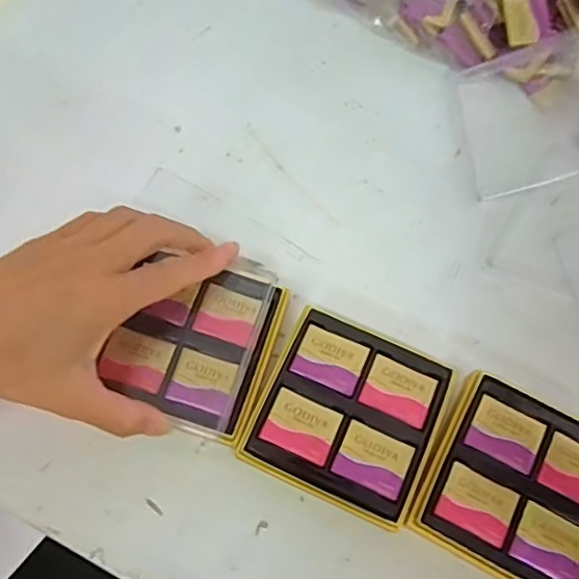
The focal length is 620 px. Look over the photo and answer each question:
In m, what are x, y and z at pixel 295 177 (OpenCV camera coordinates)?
(0.004, -0.079, 0.435)

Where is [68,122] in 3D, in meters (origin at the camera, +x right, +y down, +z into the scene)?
(-0.159, -0.120, 0.444)

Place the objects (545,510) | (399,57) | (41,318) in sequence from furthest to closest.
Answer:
(399,57) > (545,510) > (41,318)

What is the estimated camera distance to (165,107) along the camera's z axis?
17.72 inches

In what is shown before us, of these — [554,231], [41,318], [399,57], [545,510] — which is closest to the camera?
[41,318]

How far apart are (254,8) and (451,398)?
338 millimetres

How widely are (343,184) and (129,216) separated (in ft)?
0.530

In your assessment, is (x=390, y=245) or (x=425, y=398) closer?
(x=425, y=398)

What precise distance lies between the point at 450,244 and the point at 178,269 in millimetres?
189

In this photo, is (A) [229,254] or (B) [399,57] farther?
(B) [399,57]

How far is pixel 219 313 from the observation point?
0.367 m

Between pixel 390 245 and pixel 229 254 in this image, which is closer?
pixel 229 254

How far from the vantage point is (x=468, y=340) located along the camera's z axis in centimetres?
39.5

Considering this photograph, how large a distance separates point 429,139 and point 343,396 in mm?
206

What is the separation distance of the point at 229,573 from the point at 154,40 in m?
0.376

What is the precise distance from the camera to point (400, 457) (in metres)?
0.340

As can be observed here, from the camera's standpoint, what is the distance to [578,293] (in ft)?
1.332

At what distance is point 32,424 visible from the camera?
1.200 ft

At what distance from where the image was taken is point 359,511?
1.106 ft

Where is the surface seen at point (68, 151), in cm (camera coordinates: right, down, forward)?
(-15.6, -9.7, 43.7)

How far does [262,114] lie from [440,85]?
0.440 feet

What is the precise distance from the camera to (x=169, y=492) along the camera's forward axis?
357 millimetres

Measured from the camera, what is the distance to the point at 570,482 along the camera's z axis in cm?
33.7
